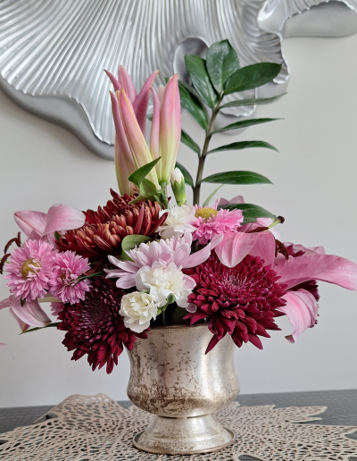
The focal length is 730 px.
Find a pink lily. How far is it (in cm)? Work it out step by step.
Pixel: (166, 129)
Endpoints: (162, 183), (171, 77)
Apparent size = √((171 - 162)² + (183 - 77)²) = 106 px
True size ≈ 11.7 cm
Distance = focal length × true size / apparent size = 730 × 11.7 / 106 = 80.6 cm
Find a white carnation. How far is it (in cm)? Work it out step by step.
Pixel: (165, 282)
Endpoints: (137, 272), (191, 292)
Apparent size = √((191 - 137)² + (292 - 272)²) = 58 px
True size ≈ 5.3 cm
Distance = focal length × true size / apparent size = 730 × 5.3 / 58 = 66.7 cm
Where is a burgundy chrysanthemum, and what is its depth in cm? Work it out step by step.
Pixel: (112, 227)
Endpoints: (61, 250), (159, 205)
Apparent size = √((159 - 61)² + (250 - 205)²) = 108 px
True size ≈ 10.5 cm
Distance = focal length × true size / apparent size = 730 × 10.5 / 108 = 71.0 cm
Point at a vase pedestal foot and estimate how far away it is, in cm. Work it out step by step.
Pixel: (184, 436)
Endpoints: (134, 438), (234, 433)
Apparent size = √((234 - 134)² + (438 - 433)²) = 100 px
True size ≈ 10.4 cm
Distance = focal length × true size / apparent size = 730 × 10.4 / 100 = 75.9 cm
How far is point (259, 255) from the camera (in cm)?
74.2
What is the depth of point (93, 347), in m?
0.68
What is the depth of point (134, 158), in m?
0.78
